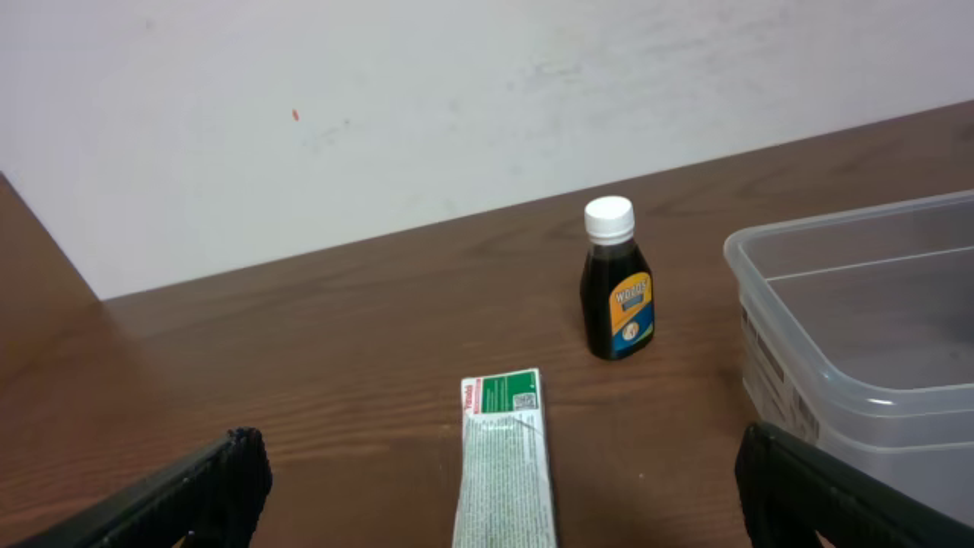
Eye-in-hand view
After mirroring the image top-to-bottom, on which side of the gripper, left or right, would the small dark bottle at (617,274) sit? right
Should the camera pan right to bring the container at (857,276) to the centre of the shot? yes
